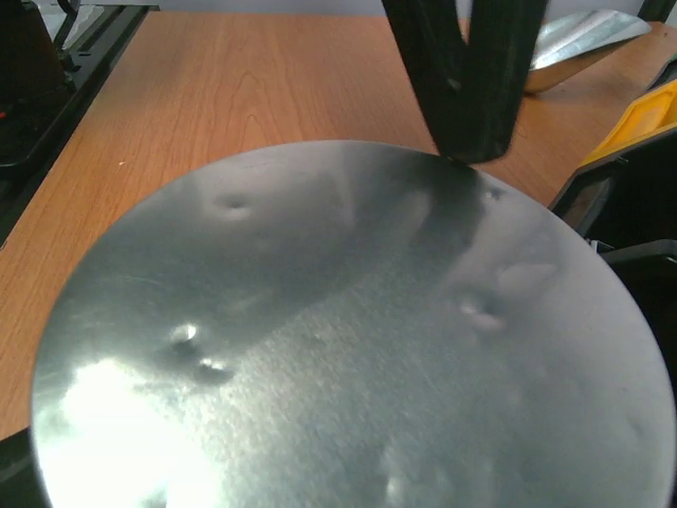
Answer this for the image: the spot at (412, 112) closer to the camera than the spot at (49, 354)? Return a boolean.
False
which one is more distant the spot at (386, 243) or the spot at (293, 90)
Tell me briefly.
The more distant is the spot at (293, 90).
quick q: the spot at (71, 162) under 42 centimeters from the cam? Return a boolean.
True
